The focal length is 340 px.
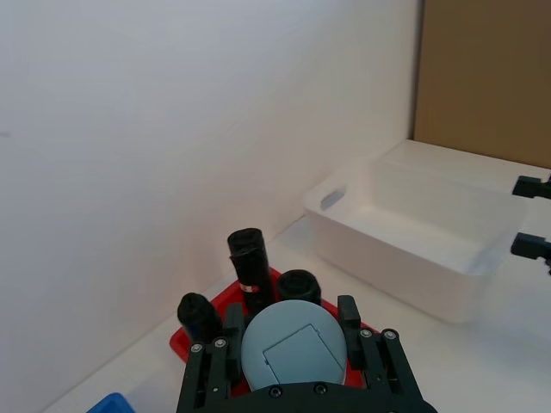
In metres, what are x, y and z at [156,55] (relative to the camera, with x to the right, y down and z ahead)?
(-0.149, -0.179, 0.414)

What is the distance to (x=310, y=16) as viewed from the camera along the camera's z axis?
570 millimetres

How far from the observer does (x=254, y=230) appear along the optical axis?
1.471 feet

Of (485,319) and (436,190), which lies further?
(436,190)

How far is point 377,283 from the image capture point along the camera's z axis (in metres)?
0.527

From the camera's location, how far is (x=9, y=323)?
387 millimetres

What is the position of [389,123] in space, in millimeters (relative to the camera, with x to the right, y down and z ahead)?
(287, -200, 865)

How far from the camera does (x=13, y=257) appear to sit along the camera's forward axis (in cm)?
37.0

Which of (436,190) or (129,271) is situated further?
(436,190)

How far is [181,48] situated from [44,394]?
1.599 feet

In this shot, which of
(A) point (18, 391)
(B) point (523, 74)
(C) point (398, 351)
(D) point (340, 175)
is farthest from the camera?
(B) point (523, 74)

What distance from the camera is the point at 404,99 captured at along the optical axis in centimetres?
88.1

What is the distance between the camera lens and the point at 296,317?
167mm

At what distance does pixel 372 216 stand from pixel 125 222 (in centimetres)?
45.7

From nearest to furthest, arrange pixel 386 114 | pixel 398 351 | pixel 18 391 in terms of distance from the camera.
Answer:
1. pixel 398 351
2. pixel 18 391
3. pixel 386 114

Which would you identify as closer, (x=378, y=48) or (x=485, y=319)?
(x=485, y=319)

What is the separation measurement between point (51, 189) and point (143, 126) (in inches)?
5.07

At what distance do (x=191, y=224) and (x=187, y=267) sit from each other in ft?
0.239

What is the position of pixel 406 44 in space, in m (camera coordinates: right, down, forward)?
(0.311, -0.378, 0.809)

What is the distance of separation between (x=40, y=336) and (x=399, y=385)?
1.484 ft

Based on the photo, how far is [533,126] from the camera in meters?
0.721

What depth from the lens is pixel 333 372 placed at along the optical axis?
0.507ft

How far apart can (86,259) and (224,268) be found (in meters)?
0.238
